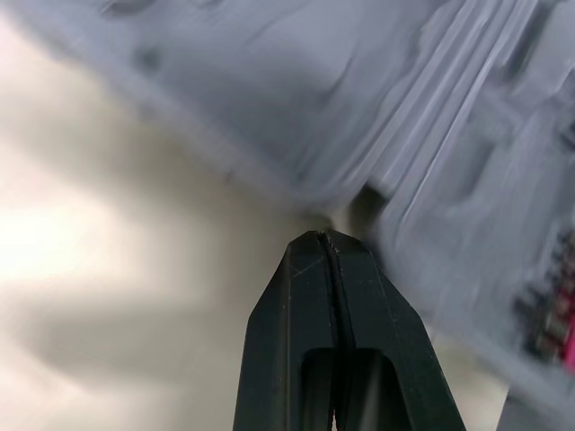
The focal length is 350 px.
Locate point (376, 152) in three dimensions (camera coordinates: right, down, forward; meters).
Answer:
(0.026, -0.017, 0.101)

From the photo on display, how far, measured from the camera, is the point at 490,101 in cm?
12.4

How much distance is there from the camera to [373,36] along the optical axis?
11.9cm

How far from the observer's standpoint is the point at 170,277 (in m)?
0.09

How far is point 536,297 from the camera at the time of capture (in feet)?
0.39

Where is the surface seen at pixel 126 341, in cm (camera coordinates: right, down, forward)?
(-3.9, 3.1, 8.4)

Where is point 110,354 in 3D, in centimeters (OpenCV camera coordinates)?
(-4.2, 3.4, 8.2)

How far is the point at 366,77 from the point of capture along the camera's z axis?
0.11 m

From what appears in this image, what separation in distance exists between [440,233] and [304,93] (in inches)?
2.32

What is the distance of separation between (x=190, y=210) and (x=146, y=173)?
0.01 meters

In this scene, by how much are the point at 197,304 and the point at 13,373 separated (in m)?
0.04

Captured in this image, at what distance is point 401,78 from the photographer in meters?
0.12

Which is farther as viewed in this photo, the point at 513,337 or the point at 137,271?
the point at 513,337

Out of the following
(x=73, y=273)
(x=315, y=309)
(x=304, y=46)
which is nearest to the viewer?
(x=315, y=309)

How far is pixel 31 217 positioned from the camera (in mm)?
84

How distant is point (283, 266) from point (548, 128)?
0.13m

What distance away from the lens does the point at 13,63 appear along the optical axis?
0.289 feet

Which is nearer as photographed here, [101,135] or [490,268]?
[101,135]

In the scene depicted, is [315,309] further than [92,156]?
No

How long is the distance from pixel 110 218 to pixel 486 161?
12.0cm

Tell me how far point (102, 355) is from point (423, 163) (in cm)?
9.8

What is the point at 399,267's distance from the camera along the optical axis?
0.09 metres

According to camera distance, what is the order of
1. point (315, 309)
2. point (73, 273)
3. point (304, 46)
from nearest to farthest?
point (315, 309) → point (73, 273) → point (304, 46)
